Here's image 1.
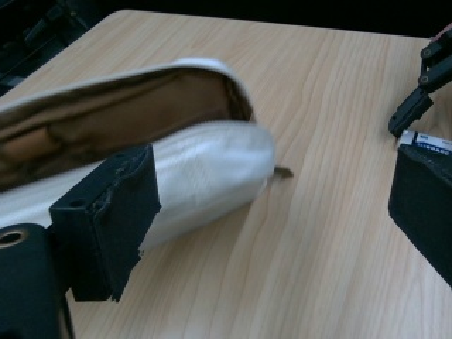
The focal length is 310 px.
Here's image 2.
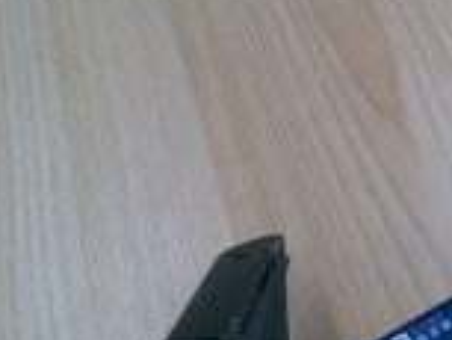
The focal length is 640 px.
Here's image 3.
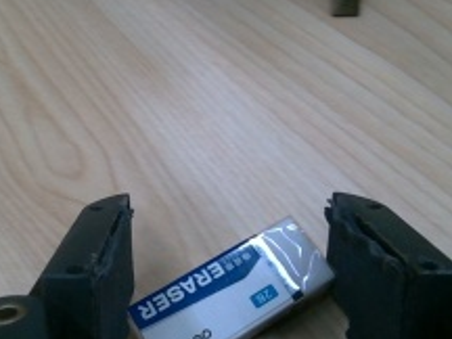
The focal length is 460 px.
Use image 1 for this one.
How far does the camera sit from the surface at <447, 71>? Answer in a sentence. From where the picture was taken, the surface at <447, 71> is about 21.5 cm away.
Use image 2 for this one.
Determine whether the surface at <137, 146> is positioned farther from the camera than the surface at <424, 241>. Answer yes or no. yes
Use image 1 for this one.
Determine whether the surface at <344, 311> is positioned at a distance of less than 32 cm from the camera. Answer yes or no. yes
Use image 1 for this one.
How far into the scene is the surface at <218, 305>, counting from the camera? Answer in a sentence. By my estimate, the surface at <218, 305> is 19.8 cm from the camera.
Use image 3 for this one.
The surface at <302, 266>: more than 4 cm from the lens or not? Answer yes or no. yes
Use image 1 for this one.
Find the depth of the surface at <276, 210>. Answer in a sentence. The camera depth at the surface at <276, 210> is 23.1 cm.
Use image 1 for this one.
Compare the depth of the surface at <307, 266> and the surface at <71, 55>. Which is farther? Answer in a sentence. Between the surface at <307, 266> and the surface at <71, 55>, the object deeper in the scene is the surface at <71, 55>.
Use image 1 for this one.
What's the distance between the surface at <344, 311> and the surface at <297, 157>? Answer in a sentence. The distance of the surface at <344, 311> from the surface at <297, 157> is about 12.5 cm.
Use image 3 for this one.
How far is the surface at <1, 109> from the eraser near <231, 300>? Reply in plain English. Straight-line distance, the surface at <1, 109> to the eraser near <231, 300>: 9.4 cm.
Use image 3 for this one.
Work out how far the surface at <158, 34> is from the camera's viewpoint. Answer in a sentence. Measured from the camera, the surface at <158, 34> is 15.4 cm away.
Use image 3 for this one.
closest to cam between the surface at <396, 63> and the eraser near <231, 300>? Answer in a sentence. Weighing the surface at <396, 63> against the eraser near <231, 300> for camera distance, the nearer is the eraser near <231, 300>.
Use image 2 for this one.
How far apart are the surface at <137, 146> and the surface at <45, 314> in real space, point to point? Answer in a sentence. The straight-line distance between the surface at <137, 146> and the surface at <45, 314> is 3.9 cm.
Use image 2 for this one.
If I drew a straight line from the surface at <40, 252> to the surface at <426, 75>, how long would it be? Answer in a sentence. Between the surface at <40, 252> and the surface at <426, 75>, the distance is 8.6 cm.
